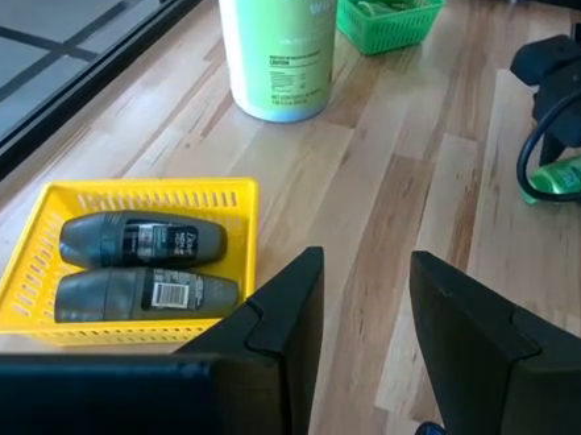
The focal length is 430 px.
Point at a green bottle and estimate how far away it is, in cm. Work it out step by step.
Pixel: (568, 175)
Opposite edges: (567, 158), (576, 191)
Size in pixels = √((576 - 567)² + (191 - 158)²) = 34 px
Actual size ≈ 3.1 cm
Distance = focal length · actual size / size in pixels = 430 · 3.1 / 34 = 39.2 cm
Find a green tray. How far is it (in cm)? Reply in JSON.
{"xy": [381, 33], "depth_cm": 50.5}
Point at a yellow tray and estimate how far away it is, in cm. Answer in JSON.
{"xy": [216, 199], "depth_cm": 32.3}
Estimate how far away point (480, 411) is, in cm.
6.8
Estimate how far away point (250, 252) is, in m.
0.280
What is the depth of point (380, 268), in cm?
34.1
